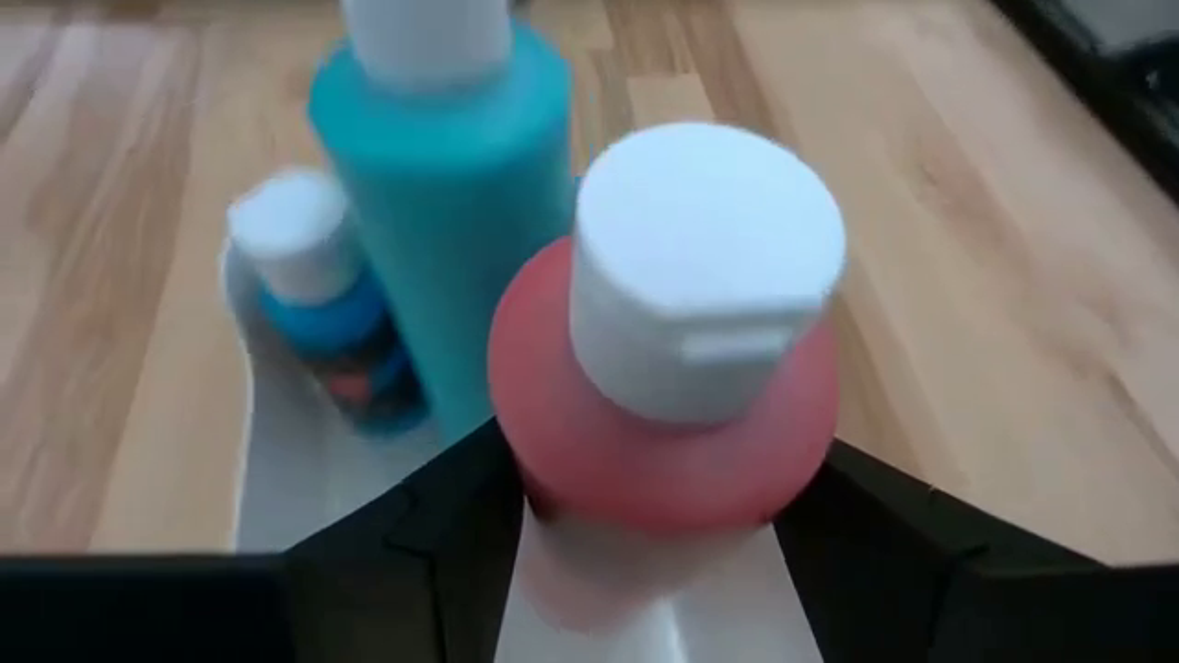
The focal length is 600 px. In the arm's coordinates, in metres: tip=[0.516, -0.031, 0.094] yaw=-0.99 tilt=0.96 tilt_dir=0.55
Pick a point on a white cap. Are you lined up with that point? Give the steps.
White cap: pixel (673, 398)
Spot straight below the gripper: (646, 435)
Offset right in the picture ≈ -0.005 m (as if seen from straight overhead; perspective puts the point's pixel right of the landing spot)
Offset up in the picture ≈ -0.016 m (as if seen from straight overhead; perspective puts the point's pixel above the landing spot)
Picture right, in the arm's axes = (cos(yaw), sin(yaw)) = (cos(-0.99), sin(-0.99)) = (0.549, -0.836)
Picture up, in the arm's axes = (-sin(yaw), cos(yaw)) = (0.836, 0.549)
Move = offset right × picture right + offset up × picture up = -0.005 × (0.549, -0.836) + (-0.016) × (0.836, 0.549) = (-0.016, -0.005) m
Goal = tip + move = (0.516, -0.031) + (-0.016, -0.005) = (0.500, -0.036) m
Distance to move = √((-0.016)² + (-0.005)²) = 0.017 m
Lined up (within 0.02 m)? 0.017 < 0.02, so yes
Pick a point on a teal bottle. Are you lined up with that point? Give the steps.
Teal bottle: pixel (454, 166)
Spot straight below the gripper: (646, 435)
Offset right in the picture ≈ -0.035 m
Offset up in the picture ≈ 0.031 m
Picture right, in the arm's axes = (cos(yaw), sin(yaw)) = (cos(-0.99), sin(-0.99)) = (0.549, -0.836)
Picture up, in the arm's axes = (-sin(yaw), cos(yaw)) = (0.836, 0.549)
Move = offset right × picture right + offset up × picture up = -0.035 × (0.549, -0.836) + 0.031 × (0.836, 0.549) = (0.007, 0.046) m
Goal = tip + move = (0.516, -0.031) + (0.007, 0.046) = (0.523, 0.015) m
Distance to move = √(0.007² + 0.046²) = 0.047 m
Lined up (within 0.02 m)? 0.047 ≥ 0.02, so no
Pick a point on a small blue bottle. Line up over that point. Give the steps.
Small blue bottle: pixel (323, 302)
Spot straight below the gripper: (646, 435)
Offset right in the picture ≈ -0.077 m
Offset up in the picture ≈ 0.046 m
Picture right, in the arm's axes = (cos(yaw), sin(yaw)) = (cos(-0.99), sin(-0.99)) = (0.549, -0.836)
Picture up, in the arm's axes = (-sin(yaw), cos(yaw)) = (0.836, 0.549)
Move = offset right × picture right + offset up × picture up = -0.077 × (0.549, -0.836) + 0.046 × (0.836, 0.549) = (-0.004, 0.090) m
Goal = tip + move = (0.516, -0.031) + (-0.004, 0.090) = (0.512, 0.059) m
Distance to move = √((-0.004)² + 0.090²) = 0.090 m
Lined up to begin with (within 0.02 m)? 0.090 ≥ 0.02, so no
